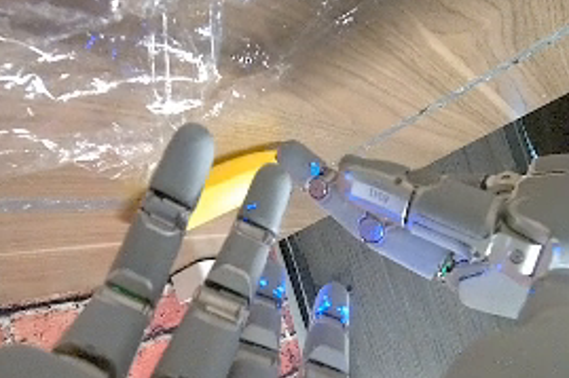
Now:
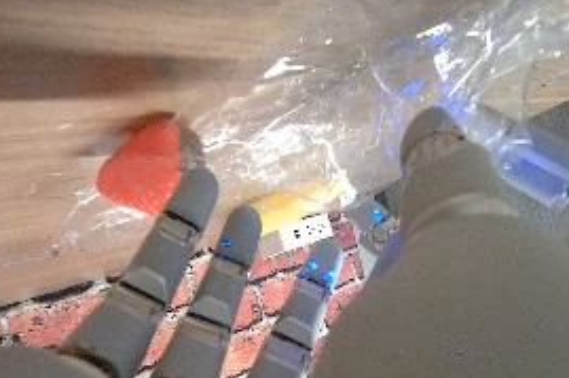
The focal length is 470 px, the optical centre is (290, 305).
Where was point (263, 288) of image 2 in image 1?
hidden
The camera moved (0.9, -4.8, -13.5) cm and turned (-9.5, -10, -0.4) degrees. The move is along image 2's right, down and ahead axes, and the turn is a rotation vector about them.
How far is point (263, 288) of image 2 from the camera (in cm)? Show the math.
In image 1: hidden, so can't triangulate
Depth ≈ 91.3 cm
